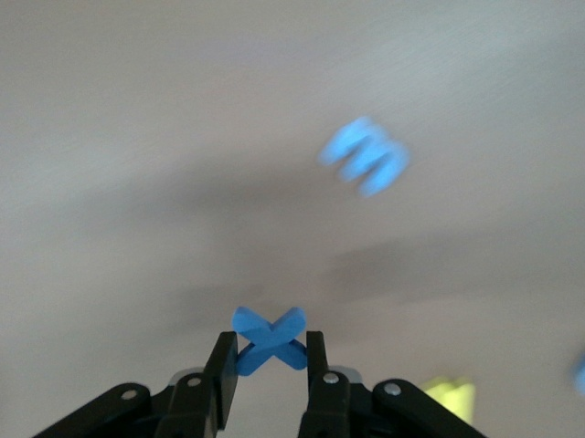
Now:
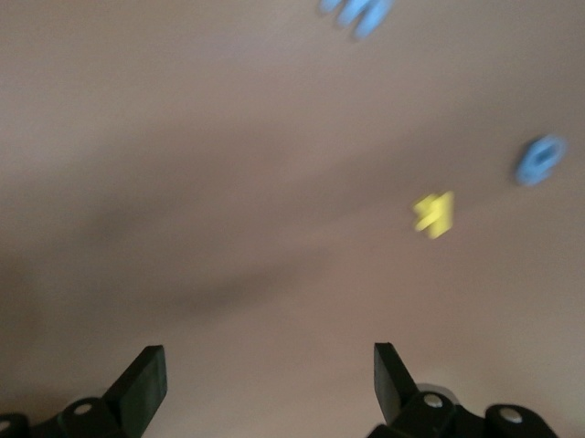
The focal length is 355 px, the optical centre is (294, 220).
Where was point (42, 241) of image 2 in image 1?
out of view
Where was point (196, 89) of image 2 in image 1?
[111, 263]
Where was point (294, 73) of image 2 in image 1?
[211, 263]
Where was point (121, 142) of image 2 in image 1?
[35, 298]
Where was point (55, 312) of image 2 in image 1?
out of view
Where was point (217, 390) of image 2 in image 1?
out of view
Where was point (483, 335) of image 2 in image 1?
out of view
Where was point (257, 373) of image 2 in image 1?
out of view
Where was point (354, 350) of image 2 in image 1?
out of view
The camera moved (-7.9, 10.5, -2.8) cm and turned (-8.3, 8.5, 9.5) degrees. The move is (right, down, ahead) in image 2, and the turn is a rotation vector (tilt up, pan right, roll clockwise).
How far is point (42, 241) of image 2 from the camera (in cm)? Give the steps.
Same point in image 1: out of view, so can't triangulate
Depth by eye ≈ 26.5 cm
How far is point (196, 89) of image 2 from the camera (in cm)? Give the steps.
Same point in image 1: (111, 263)
Lens distortion: small
With the camera's turn undone = (111, 263) rotated by (8.3, -8.5, -9.5) degrees = (48, 250)
Parallax in y = 250 − 89 = 161 px
Pixels from centre = 250 − 220 = 30 px
Depth = (focal length × move down − pixels from centre × move ahead) ÷ parallax = (355 × 10.5 − 30 × (-2.8)) ÷ 161 = (3727.5 − (-84)) ÷ 161 = 3811.5 ÷ 161 = 23.7 cm
